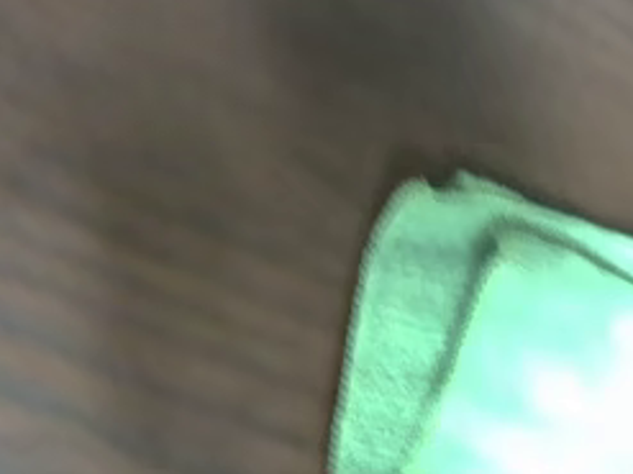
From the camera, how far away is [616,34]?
314 millimetres

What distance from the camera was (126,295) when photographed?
9.37 inches

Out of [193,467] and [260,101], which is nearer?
[193,467]

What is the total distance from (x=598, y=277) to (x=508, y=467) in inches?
2.64

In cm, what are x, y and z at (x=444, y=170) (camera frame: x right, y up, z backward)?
(4.3, 2.2, -27.8)

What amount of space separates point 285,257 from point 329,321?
23mm

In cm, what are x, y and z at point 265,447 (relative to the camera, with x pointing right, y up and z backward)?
(-1.4, -6.1, -24.2)

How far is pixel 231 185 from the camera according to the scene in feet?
0.831

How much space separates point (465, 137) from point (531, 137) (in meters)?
0.028

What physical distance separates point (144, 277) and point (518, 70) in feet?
0.490

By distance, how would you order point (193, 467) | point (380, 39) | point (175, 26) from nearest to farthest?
point (193, 467) < point (175, 26) < point (380, 39)

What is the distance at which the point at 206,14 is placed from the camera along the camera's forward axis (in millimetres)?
260

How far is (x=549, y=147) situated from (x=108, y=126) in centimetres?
14.9

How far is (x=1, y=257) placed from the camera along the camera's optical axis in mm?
230

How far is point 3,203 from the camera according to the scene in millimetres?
233

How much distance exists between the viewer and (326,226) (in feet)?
0.855

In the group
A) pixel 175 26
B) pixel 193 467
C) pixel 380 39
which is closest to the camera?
pixel 193 467

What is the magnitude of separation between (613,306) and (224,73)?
0.141m

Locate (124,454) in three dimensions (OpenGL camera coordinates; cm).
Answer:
(-5.0, -5.9, -23.0)

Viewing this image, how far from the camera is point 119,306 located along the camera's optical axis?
0.778 feet

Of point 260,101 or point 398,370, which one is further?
point 260,101

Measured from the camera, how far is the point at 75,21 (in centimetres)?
24.7

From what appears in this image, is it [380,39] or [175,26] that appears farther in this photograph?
[380,39]
